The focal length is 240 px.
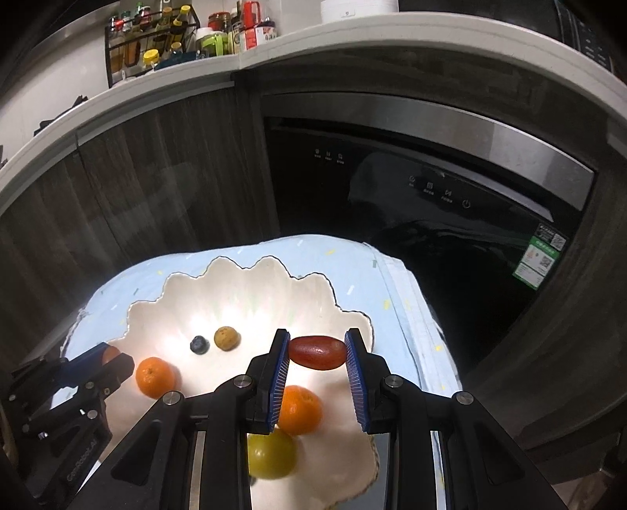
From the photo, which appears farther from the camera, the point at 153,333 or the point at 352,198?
the point at 352,198

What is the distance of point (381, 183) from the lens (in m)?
0.347

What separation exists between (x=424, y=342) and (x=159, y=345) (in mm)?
301

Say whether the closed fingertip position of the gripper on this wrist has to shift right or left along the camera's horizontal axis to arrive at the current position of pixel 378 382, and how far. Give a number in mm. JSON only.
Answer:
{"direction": "right", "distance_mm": 20}

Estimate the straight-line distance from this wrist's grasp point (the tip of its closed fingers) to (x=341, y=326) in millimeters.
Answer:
82

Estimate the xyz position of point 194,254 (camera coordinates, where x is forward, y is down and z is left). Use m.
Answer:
(0.381, -0.026, 0.213)

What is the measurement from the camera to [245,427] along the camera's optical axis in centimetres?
5.9

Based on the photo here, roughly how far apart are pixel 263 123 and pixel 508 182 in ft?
1.607

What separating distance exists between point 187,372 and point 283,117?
1.546ft

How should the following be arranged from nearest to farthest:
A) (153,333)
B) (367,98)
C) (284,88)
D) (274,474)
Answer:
(274,474) < (153,333) < (367,98) < (284,88)

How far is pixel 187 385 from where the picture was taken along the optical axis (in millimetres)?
214

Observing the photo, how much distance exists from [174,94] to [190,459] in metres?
0.552

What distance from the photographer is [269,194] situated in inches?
24.17

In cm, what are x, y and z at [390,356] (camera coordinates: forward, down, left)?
(23.1, 9.0, -7.6)

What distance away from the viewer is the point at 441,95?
19.7 cm

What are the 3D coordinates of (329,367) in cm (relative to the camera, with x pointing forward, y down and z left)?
(10.9, 4.7, -0.6)

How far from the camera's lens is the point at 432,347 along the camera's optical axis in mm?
229

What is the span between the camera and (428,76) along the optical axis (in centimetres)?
19.1

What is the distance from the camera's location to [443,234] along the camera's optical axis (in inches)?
12.32

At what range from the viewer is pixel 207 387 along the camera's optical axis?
213 mm

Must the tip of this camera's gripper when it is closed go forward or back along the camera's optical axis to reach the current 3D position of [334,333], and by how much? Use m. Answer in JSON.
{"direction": "forward", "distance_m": 0.083}

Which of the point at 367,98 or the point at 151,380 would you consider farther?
the point at 367,98

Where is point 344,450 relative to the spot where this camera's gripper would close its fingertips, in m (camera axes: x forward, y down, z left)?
(0.017, 0.102, -0.020)

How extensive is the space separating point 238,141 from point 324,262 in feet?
1.266

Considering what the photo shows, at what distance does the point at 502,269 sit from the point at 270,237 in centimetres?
61.2

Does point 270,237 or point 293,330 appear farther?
point 270,237

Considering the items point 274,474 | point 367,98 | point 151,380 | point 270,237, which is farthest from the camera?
point 270,237
